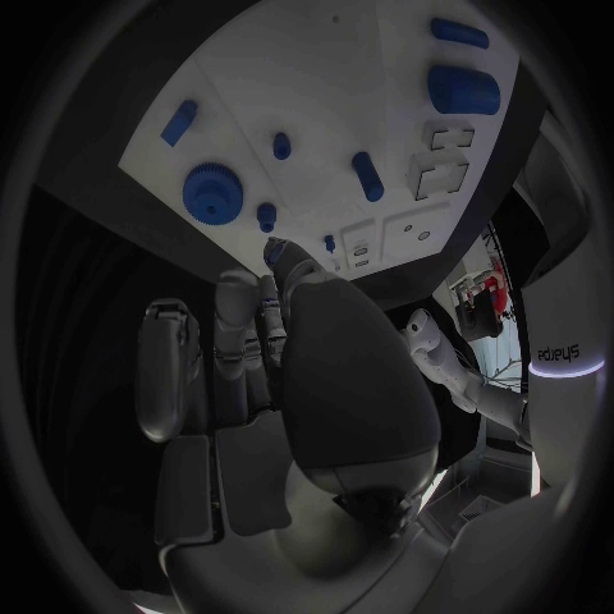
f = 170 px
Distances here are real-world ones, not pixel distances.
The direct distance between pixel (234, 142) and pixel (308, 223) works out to 12.7 cm.
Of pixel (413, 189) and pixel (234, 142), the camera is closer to pixel (234, 142).
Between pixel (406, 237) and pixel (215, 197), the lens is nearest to pixel (215, 197).
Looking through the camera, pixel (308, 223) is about 22.0 cm away.
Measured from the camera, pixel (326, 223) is 22.5 cm away.
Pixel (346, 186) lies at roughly 15.7 cm from the camera.
